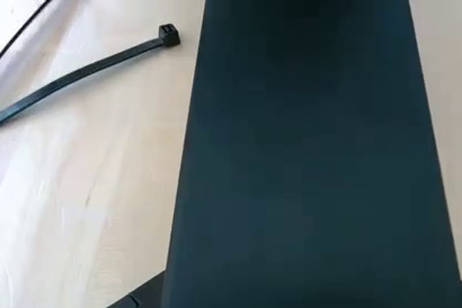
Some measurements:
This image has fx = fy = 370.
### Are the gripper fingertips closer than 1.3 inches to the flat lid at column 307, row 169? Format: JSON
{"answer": false}

